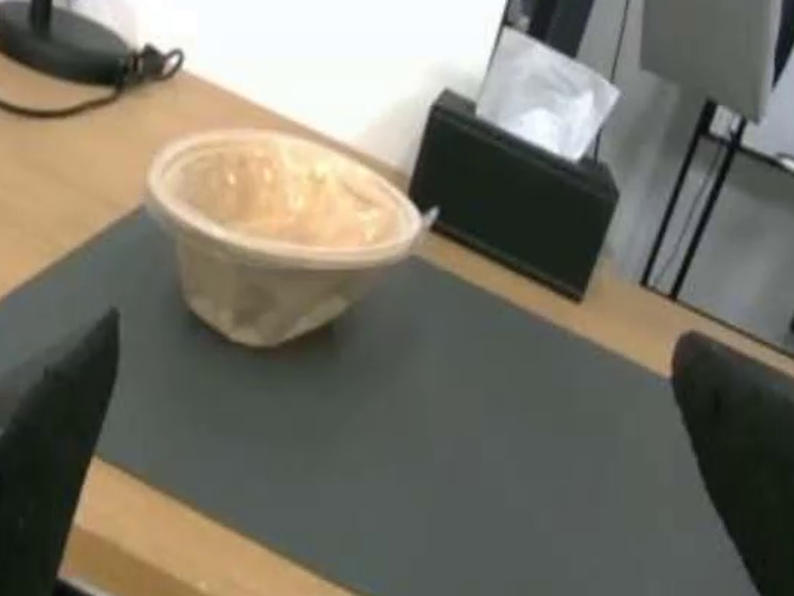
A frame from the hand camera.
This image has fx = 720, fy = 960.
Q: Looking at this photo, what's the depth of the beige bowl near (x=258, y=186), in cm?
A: about 51.5cm
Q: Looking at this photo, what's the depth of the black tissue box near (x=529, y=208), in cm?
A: about 72.0cm
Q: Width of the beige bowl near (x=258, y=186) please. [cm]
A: about 13.1cm
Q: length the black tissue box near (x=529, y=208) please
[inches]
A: about 7.7in
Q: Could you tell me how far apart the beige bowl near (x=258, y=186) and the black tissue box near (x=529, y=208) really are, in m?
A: about 0.323m
